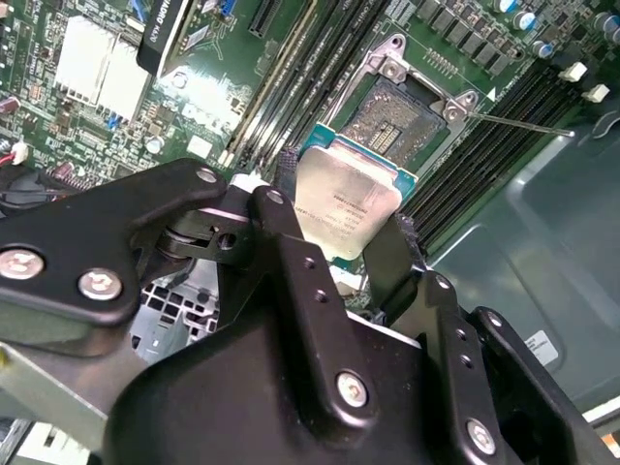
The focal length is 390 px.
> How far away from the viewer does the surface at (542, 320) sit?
19.6 cm
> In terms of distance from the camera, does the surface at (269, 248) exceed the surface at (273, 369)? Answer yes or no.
yes
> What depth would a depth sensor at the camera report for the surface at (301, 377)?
6.3 cm
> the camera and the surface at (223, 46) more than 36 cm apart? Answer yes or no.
no
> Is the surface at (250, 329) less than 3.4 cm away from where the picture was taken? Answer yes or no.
no
